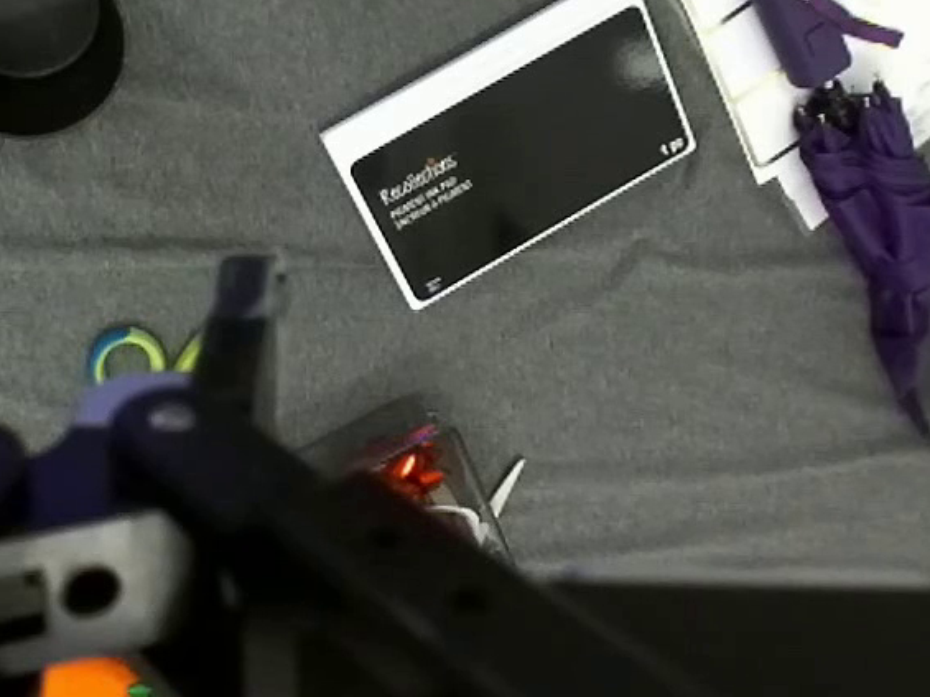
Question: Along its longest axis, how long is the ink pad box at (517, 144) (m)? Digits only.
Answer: 0.194

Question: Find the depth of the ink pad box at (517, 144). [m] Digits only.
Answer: 0.682

